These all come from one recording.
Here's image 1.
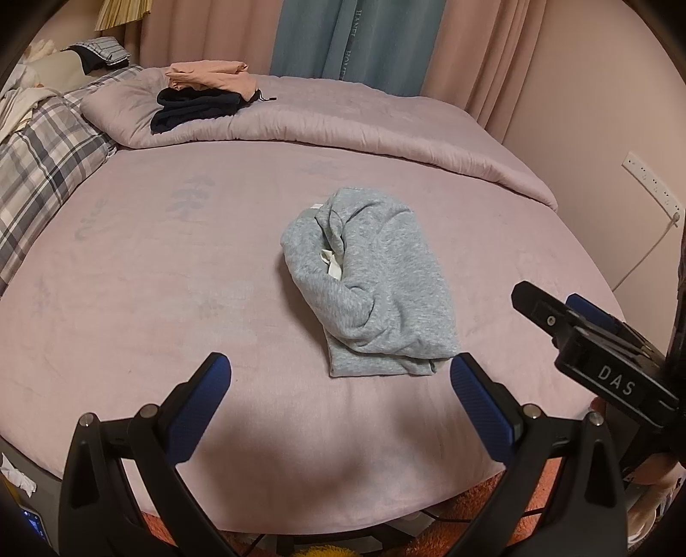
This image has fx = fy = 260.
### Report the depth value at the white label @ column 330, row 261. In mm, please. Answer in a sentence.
The white label @ column 330, row 261 sits 280 mm from the camera.

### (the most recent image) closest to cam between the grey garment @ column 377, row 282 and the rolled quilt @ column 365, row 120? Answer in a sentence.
In the comparison between the grey garment @ column 377, row 282 and the rolled quilt @ column 365, row 120, the closer to the camera is the grey garment.

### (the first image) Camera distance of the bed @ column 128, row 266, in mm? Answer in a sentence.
The distance from the camera to the bed @ column 128, row 266 is 291 mm.

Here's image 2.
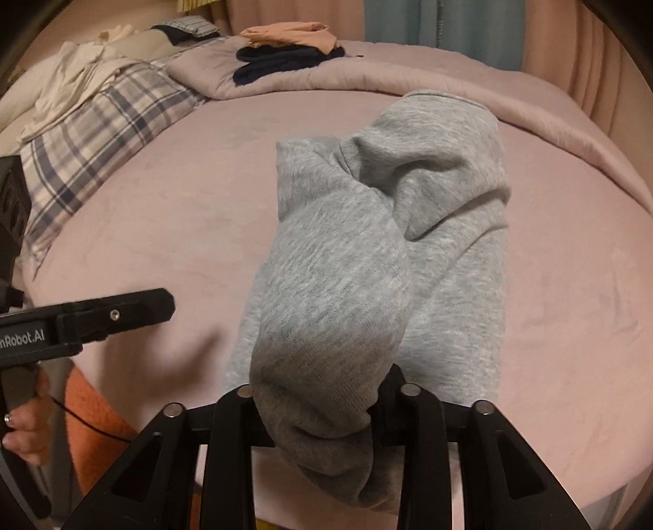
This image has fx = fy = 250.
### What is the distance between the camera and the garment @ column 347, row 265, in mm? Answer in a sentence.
The scene depth at the garment @ column 347, row 265 is 94 mm.

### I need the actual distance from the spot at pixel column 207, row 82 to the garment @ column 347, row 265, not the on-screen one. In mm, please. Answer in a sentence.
Measured point to point, the spot at pixel column 207, row 82 and the garment @ column 347, row 265 are 886 mm apart.

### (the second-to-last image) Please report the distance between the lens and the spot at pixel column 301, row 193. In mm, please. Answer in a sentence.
The depth of the spot at pixel column 301, row 193 is 474 mm.

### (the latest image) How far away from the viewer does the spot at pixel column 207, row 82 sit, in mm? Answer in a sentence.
The distance between the camera and the spot at pixel column 207, row 82 comes out to 564 mm.

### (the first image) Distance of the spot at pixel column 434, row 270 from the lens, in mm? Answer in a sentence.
The distance between the camera and the spot at pixel column 434, row 270 comes out to 299 mm.

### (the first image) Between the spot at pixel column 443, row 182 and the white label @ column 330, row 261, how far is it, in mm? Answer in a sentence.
The spot at pixel column 443, row 182 lies at a distance from the white label @ column 330, row 261 of about 526 mm.

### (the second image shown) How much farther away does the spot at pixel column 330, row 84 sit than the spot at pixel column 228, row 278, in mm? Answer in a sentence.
The spot at pixel column 330, row 84 is more remote from the camera than the spot at pixel column 228, row 278 by 296 mm.

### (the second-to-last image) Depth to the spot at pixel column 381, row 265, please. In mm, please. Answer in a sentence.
Seen from the camera, the spot at pixel column 381, row 265 lies at a depth of 308 mm.

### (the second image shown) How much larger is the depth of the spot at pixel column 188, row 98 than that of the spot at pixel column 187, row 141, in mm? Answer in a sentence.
The camera's distance to the spot at pixel column 188, row 98 is greater than its distance to the spot at pixel column 187, row 141 by 125 mm.

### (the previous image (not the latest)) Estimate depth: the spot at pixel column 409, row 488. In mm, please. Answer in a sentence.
As far as I can tell, the spot at pixel column 409, row 488 is 194 mm from the camera.

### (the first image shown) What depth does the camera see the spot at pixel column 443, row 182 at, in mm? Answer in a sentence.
The spot at pixel column 443, row 182 appears at a camera distance of 648 mm.

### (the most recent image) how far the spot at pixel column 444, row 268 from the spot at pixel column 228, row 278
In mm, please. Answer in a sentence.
The straight-line distance between the spot at pixel column 444, row 268 and the spot at pixel column 228, row 278 is 180 mm.

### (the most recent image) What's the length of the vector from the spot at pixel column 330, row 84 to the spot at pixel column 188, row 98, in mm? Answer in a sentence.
The straight-line distance between the spot at pixel column 330, row 84 and the spot at pixel column 188, row 98 is 477 mm.

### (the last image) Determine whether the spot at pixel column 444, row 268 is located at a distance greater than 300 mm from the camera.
no

